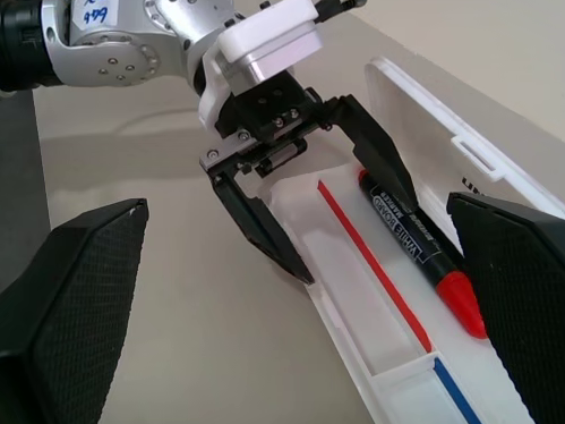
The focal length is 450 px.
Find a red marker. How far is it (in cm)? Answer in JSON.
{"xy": [451, 283], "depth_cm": 24.0}
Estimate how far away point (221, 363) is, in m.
0.227
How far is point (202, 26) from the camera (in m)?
0.260
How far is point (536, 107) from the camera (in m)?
0.400
